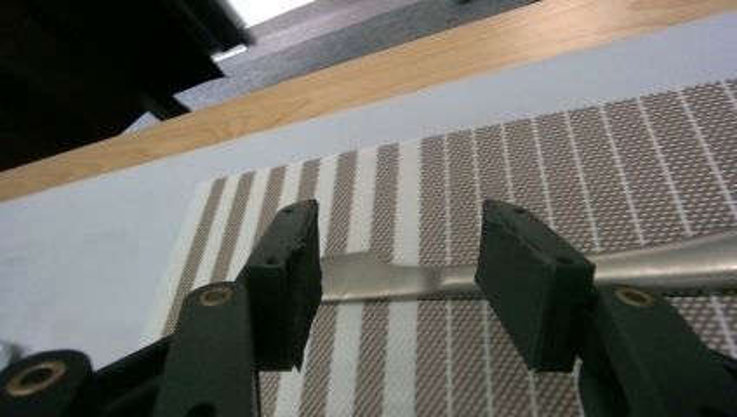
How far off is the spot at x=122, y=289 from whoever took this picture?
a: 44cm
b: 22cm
b

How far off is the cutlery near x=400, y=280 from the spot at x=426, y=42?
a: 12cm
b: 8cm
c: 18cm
c

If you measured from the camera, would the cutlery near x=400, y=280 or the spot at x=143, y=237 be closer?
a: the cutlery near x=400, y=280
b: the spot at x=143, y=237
a

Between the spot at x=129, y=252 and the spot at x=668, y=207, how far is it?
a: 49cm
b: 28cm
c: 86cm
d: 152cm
b

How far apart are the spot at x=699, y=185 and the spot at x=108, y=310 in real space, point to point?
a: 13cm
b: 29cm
b

